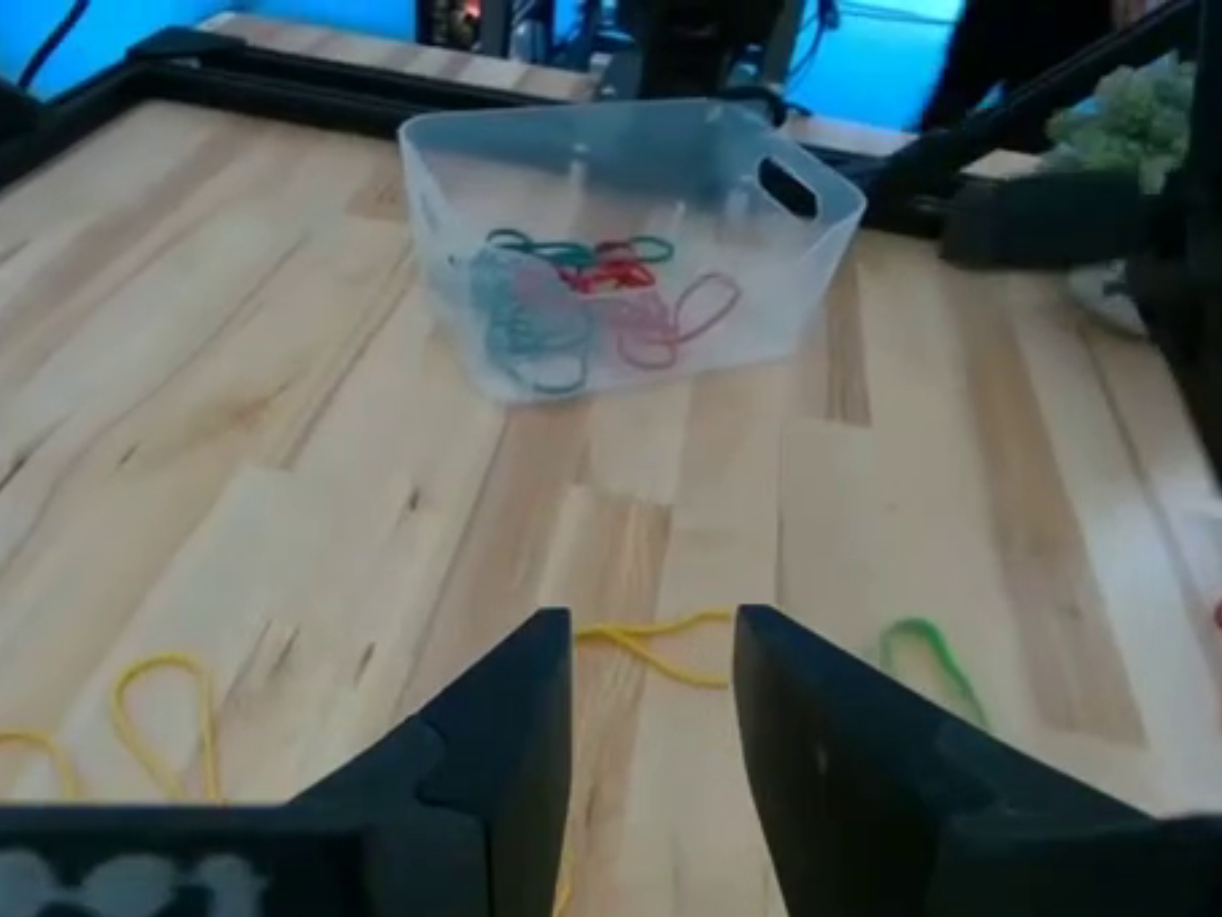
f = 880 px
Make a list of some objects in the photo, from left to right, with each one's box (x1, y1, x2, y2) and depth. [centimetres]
- translucent plastic bin: [399, 100, 866, 402]; 48.9 cm
- green rubber band: [486, 227, 599, 270]; 48.6 cm
- red rubber band: [561, 259, 656, 294]; 47.8 cm
- yellow rubber band: [575, 610, 734, 690]; 31.2 cm
- green rubber band: [596, 235, 674, 264]; 51.1 cm

